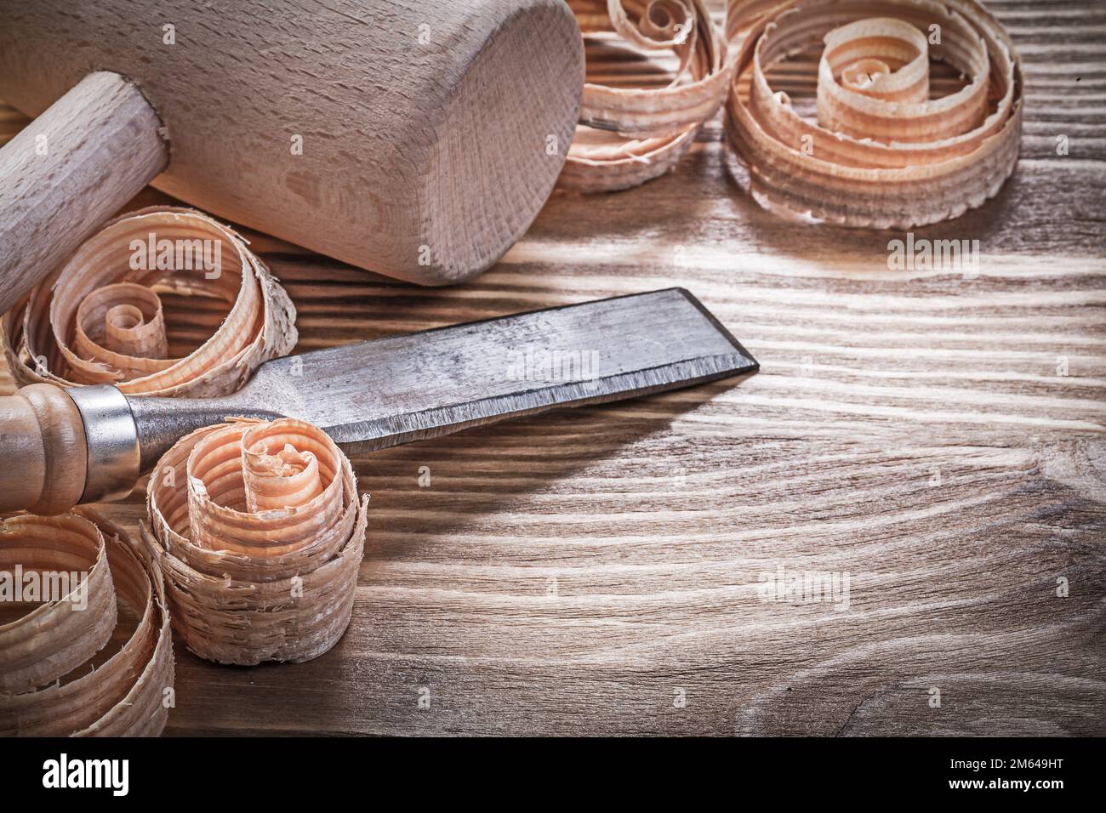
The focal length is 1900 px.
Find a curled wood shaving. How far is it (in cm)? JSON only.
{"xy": [257, 539], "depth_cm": 33.2}
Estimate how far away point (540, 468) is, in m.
0.385
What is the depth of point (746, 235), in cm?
43.6
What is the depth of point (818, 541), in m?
0.373
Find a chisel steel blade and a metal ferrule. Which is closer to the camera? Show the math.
Chisel steel blade: at (471, 372), depth ≈ 38.4 cm
Metal ferrule: at (107, 441), depth ≈ 33.8 cm
Compare the depths: 33.8 < 38.4
Answer: metal ferrule
